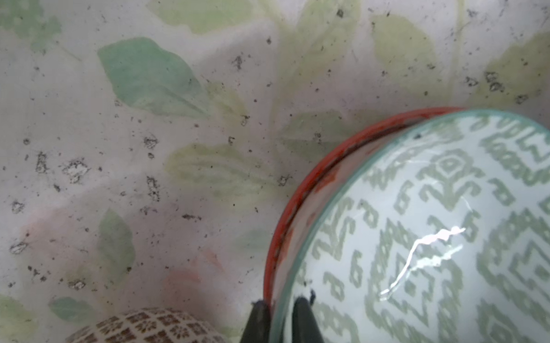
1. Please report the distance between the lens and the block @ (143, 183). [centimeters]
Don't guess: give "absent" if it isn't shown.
absent
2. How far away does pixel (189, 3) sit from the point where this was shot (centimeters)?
The depth of pixel (189, 3) is 13.5cm.
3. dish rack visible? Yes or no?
no
